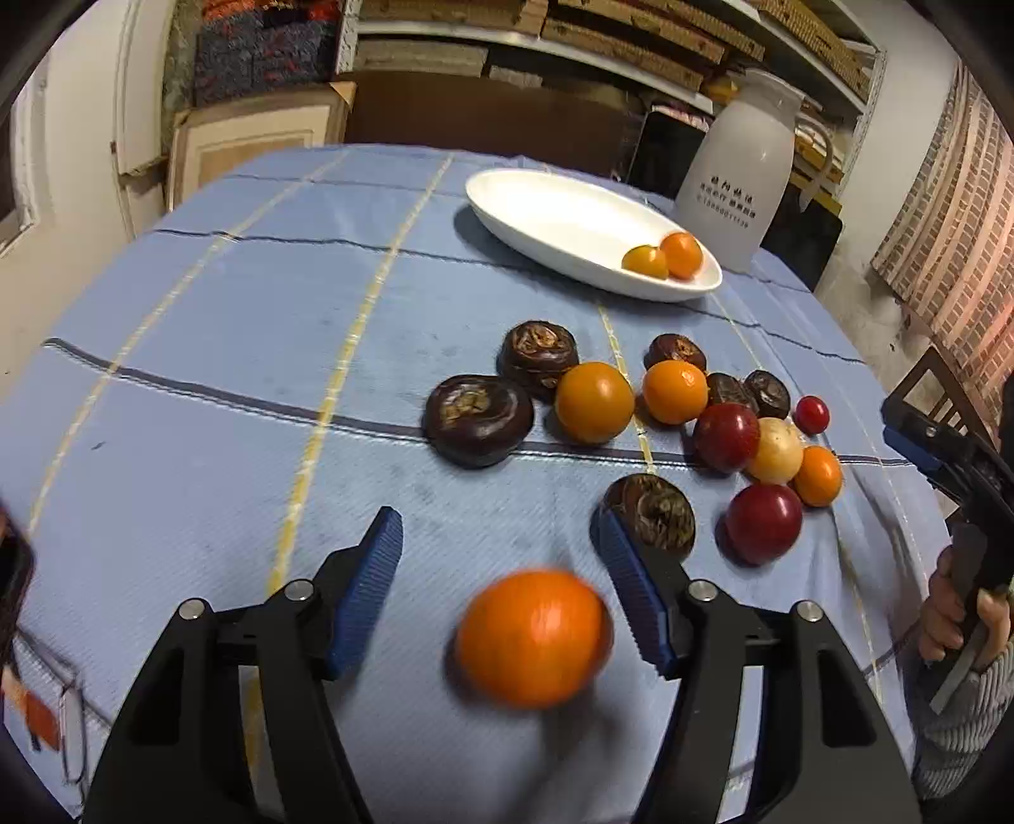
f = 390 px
**Does the dark brown fruit at (x=476, y=419) span less than 80 mm in width?
Options: No | Yes**
Yes

**Tell me if the white jug is up or down from the dark brown fruit at (x=476, y=419) in this photo.
Options: down | up**
up

**To get to the white jug, which way along the depth axis does the blue checked cloth at (x=276, y=264) move, closer to the camera or farther from it?
Options: farther | closer**
farther

**relative to the white plate at (x=575, y=227), is the dark brown fruit at (x=476, y=419) down or up in the photo
Options: up | down**
down

**To end up at the dark brown fruit at (x=476, y=419), should the blue checked cloth at (x=276, y=264) be nudged left or right?
Options: right | left**
right

**Compared with the blue checked cloth at (x=276, y=264), is the white plate at (x=575, y=227) closer to the camera or farther from it?
Options: closer | farther**
farther

**The white jug is fixed in place; which horizontal direction should the white plate at (x=575, y=227) be shifted to reach it?
Options: right | left**
right

**Does the white jug have to move farther from or closer to the camera to get to the dark brown fruit at (x=476, y=419)?
Options: closer | farther**
closer

